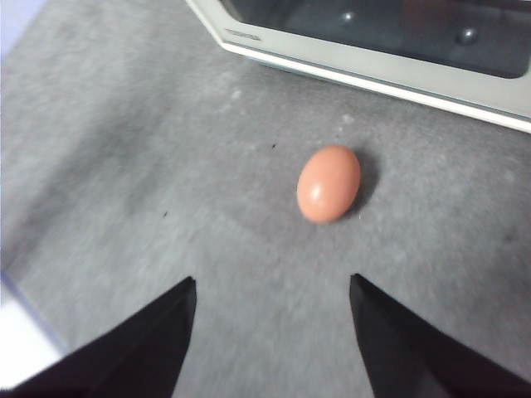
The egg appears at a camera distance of 26 centimeters.
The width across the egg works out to 4 centimeters.
